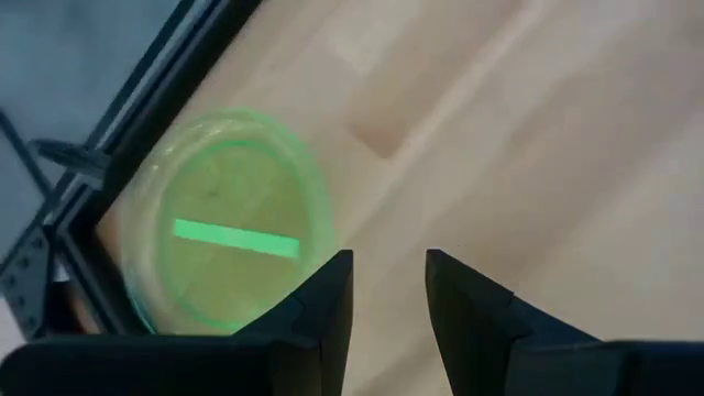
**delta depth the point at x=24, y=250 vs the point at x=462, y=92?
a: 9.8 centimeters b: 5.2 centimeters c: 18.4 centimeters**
a

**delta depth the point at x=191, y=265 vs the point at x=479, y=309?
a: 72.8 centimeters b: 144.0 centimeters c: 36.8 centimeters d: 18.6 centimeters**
d

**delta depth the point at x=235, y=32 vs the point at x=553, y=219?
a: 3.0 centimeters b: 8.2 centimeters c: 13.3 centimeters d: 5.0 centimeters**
b

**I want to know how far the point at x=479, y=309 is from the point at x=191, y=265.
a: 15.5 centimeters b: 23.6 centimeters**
b

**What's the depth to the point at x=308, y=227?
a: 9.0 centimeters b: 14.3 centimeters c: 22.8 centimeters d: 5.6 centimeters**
c

